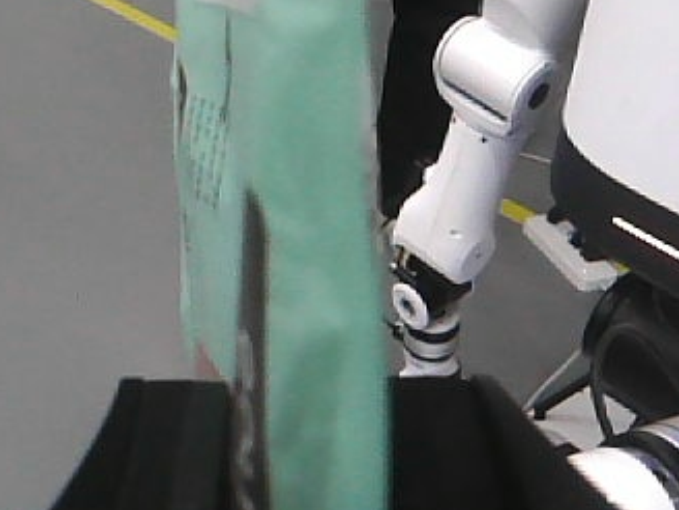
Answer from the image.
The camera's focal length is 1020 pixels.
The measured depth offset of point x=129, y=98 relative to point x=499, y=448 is 236 centimetres.
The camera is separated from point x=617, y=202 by 71 centimetres.
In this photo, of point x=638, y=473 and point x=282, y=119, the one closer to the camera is point x=282, y=119.
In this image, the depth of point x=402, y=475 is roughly 10 centimetres.
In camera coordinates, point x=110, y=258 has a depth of 191 centimetres.
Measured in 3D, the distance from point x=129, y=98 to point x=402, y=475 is 245 centimetres.
